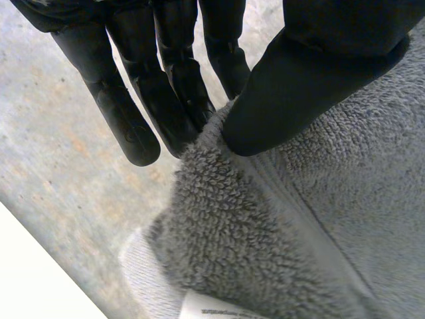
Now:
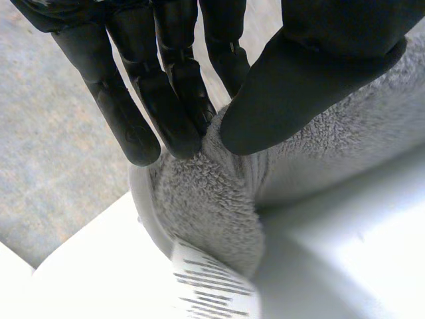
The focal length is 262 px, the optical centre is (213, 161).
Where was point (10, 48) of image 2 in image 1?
[152, 198]
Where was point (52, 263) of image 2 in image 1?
out of view
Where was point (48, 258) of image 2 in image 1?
out of view
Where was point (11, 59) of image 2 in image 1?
[152, 206]
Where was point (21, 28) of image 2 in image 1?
[159, 183]
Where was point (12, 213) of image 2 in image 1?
out of view
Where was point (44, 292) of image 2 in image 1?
out of view
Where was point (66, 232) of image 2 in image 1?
out of view
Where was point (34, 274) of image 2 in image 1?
out of view
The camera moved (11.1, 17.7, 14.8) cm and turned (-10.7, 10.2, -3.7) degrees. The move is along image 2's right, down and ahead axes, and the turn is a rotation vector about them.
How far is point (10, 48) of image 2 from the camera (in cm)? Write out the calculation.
Same point in image 1: (152, 198)
Lens distortion: small
Without the rotation = (152, 198) rotated by (10.7, -10.2, 3.7) degrees = (100, 144)
Shift in y = 144 − 48 = 96 px
Pixels from centre = 144 − 161 = -17 px
Depth = (focal length × move down − pixels from centre × move ahead) / shift = (262 × 17.7 − (-17) × 14.8) / 96 = (4637.4 − (-251.6)) / 96 = 4889 / 96 = 50.9 cm
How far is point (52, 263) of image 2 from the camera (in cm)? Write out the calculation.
Same point in image 1: out of view, so can't triangulate
Depth ≈ 52.2 cm
